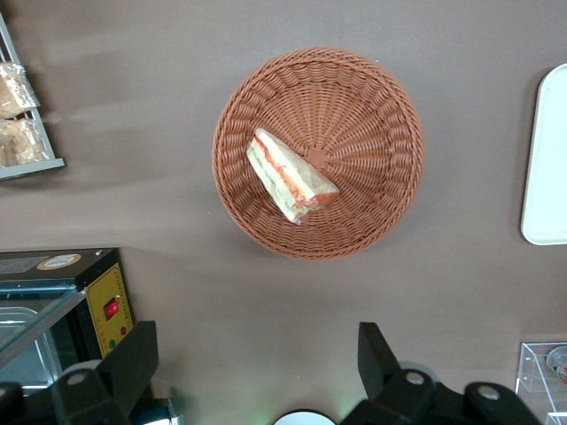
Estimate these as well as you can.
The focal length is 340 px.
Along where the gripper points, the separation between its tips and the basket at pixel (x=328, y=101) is 359 millimetres.
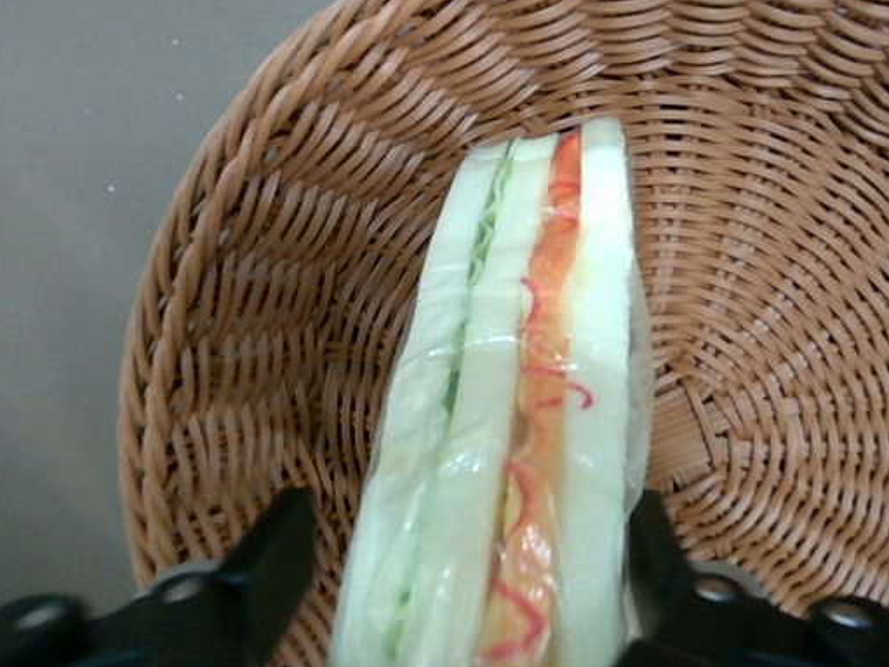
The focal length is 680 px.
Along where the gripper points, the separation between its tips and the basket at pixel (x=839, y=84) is 45 millimetres.
